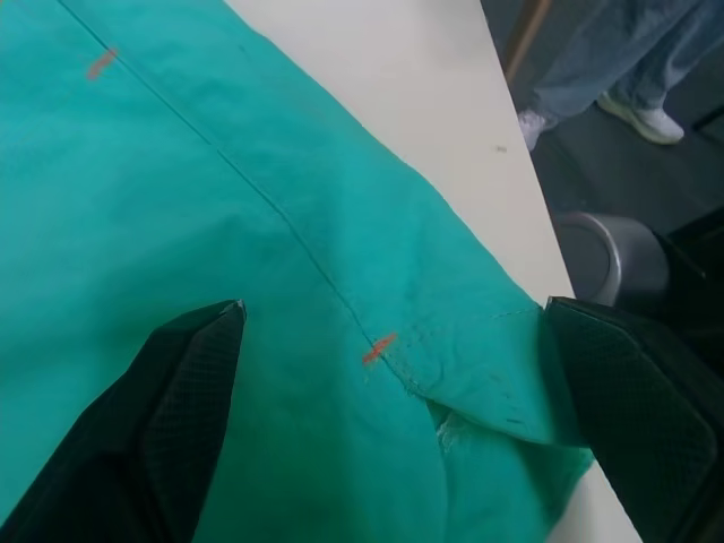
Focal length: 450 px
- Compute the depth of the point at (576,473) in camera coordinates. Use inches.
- Roughly 3.8in
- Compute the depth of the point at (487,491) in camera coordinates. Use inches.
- Roughly 3.5in
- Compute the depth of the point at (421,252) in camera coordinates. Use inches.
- Roughly 4.3in
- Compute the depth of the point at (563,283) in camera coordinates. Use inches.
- Roughly 5.2in
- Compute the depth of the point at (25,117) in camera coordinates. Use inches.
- Roughly 4.5in
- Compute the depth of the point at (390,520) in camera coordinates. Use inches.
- Roughly 3.3in
